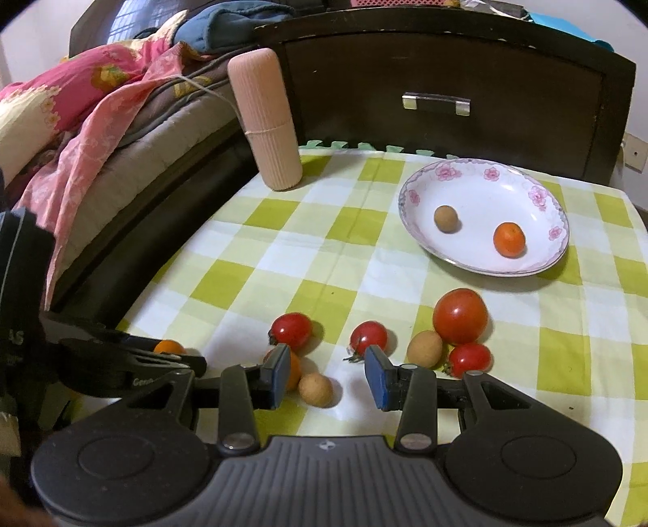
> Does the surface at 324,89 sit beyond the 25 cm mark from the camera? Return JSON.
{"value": true}
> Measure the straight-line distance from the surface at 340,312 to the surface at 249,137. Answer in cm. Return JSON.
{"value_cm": 24.1}
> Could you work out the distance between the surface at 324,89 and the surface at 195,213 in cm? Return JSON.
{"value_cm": 27.0}
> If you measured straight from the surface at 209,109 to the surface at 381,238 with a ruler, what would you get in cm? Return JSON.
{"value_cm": 30.4}
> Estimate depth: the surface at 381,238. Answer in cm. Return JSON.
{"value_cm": 31.2}
